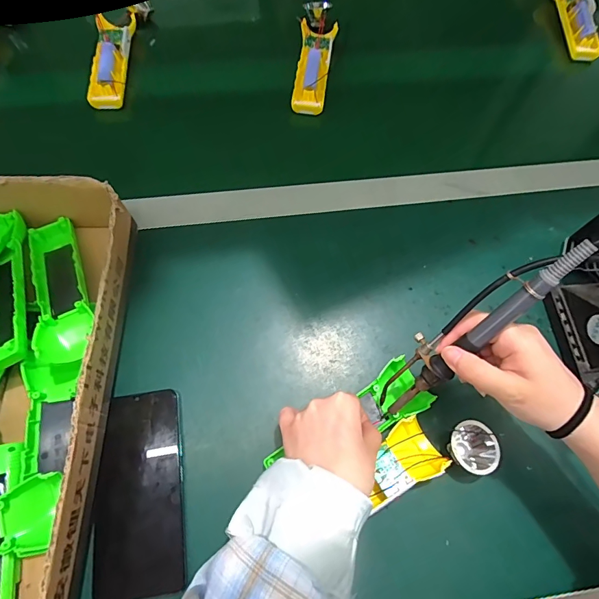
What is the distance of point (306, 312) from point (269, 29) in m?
0.667

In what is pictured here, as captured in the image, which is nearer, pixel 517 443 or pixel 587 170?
pixel 517 443

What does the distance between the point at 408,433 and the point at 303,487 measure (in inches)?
5.94

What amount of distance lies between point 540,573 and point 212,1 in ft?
2.993

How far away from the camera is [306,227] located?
44.7cm

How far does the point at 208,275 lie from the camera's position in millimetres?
433

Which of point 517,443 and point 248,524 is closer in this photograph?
point 248,524

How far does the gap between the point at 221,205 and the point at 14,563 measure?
1.221 feet

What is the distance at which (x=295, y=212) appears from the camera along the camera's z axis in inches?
17.89

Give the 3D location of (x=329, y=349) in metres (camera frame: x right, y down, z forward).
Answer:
(0.031, 0.051, 0.399)

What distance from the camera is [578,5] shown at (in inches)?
23.76

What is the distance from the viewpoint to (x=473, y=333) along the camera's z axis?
0.288 metres

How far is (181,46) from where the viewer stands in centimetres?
67.7

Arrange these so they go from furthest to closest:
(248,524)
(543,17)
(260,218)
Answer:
(543,17) → (260,218) → (248,524)

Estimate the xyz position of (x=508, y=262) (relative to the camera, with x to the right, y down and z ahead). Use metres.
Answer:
(0.237, -0.042, 0.443)

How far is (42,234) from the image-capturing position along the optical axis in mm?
410

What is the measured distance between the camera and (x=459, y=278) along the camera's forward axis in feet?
1.415

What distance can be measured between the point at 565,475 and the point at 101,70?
2.294 ft

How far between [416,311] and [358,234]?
0.109m

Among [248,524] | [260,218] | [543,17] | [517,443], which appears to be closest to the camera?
[248,524]

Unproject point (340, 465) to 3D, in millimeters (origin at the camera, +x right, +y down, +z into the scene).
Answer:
(28, 112, 264)

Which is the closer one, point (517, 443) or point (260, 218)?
point (517, 443)

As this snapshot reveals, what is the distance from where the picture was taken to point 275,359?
0.396 metres
